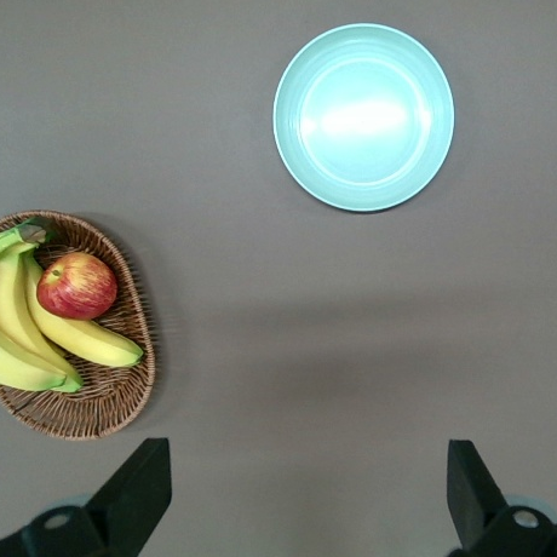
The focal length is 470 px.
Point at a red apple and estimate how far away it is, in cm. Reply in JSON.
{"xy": [76, 287], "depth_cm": 49.5}
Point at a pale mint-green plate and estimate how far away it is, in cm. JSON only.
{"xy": [365, 112], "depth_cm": 52.7}
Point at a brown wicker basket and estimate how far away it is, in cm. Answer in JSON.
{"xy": [112, 398], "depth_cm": 57.8}
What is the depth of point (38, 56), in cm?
52.4
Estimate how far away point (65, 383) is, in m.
0.53
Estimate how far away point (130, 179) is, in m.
0.55
